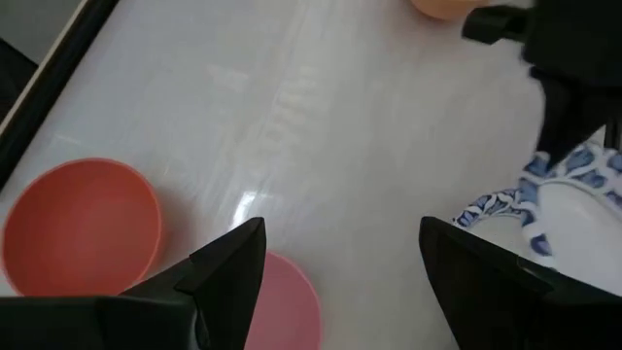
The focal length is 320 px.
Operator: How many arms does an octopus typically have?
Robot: An octopus typically has eight arms.
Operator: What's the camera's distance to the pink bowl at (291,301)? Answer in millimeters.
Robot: 343mm
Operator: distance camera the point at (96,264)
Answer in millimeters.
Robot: 352mm
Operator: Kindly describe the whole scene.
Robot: A glossy, light-coloured table fills most of the view, with a reddish-orange round dish on the left and a pink one partly hidden near the bottom. On the right, a black mechanical part is positioned over white dishware with a blue patterned rim. Part of another orange item is visible at the top edge, and the dark border of the table runs along the upper left.
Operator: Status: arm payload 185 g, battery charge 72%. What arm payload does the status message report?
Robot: 185 g
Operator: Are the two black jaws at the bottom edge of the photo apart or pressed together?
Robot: The two jaws are apart.
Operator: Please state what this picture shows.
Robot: The picture shows a pale, shiny tabletop holding several round, colourful dishes, with black gripper parts in view.
